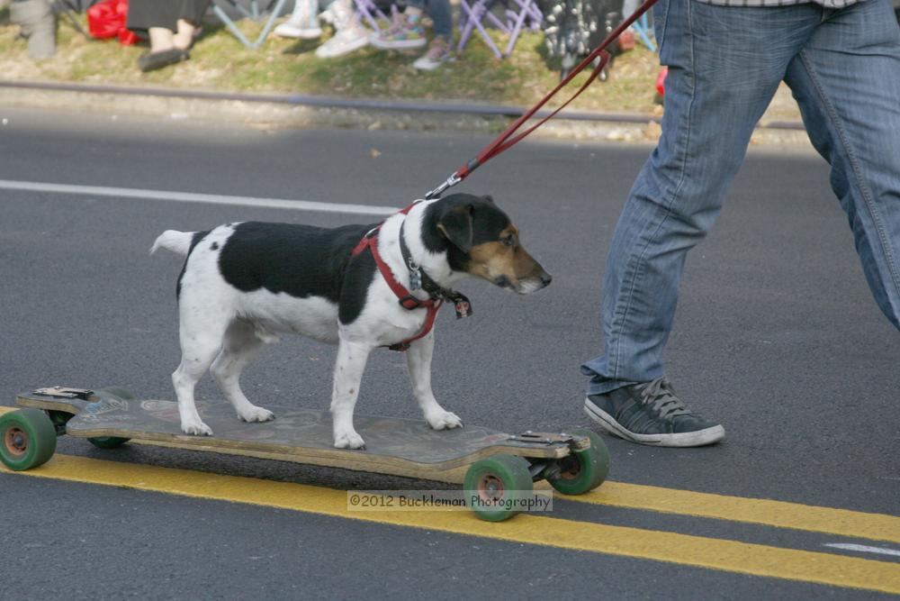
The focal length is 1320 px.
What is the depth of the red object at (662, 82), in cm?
1087.9
